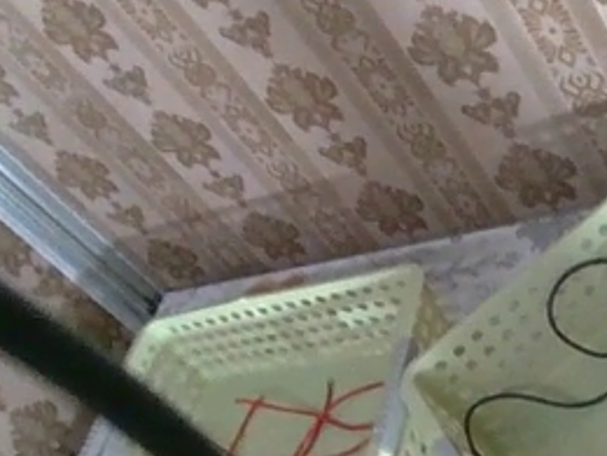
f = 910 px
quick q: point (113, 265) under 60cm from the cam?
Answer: Nope.
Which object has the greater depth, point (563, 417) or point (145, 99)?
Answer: Point (145, 99).
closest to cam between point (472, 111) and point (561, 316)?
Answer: Point (561, 316).
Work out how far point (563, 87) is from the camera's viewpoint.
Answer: 64.4cm.
